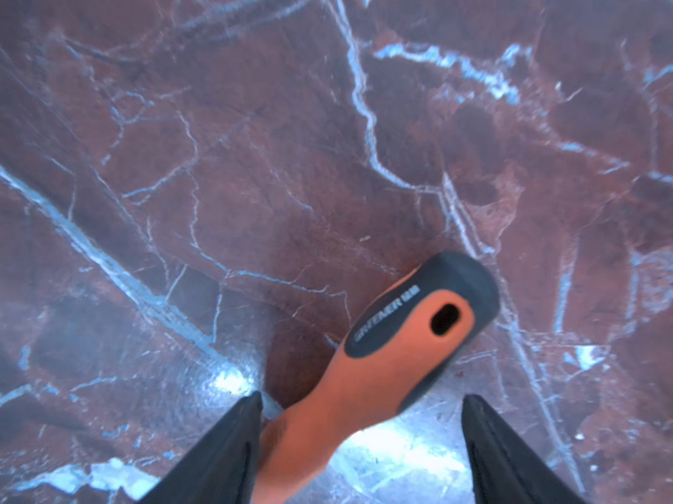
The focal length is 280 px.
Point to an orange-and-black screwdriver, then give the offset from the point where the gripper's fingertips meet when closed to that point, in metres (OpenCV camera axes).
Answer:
(394, 362), offset (0.008, -0.021, -0.018)

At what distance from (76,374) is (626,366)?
21.3cm

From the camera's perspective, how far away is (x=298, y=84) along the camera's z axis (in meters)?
0.100

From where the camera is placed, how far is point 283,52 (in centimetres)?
9.9

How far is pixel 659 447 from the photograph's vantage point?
0.111 m

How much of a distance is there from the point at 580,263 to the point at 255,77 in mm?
139

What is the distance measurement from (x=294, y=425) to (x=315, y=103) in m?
0.101

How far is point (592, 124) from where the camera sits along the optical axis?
100mm

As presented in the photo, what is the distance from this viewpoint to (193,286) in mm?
106

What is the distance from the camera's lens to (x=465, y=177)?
0.102m

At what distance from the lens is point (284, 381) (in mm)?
108

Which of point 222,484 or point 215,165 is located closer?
point 222,484

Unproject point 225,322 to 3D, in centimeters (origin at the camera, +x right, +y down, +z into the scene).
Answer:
(-4.0, 2.4, 10.7)

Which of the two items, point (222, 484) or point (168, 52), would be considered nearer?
point (222, 484)

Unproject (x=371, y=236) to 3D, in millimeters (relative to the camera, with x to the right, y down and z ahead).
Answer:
(13, -5, 104)

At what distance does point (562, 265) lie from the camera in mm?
105

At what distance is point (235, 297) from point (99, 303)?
47mm
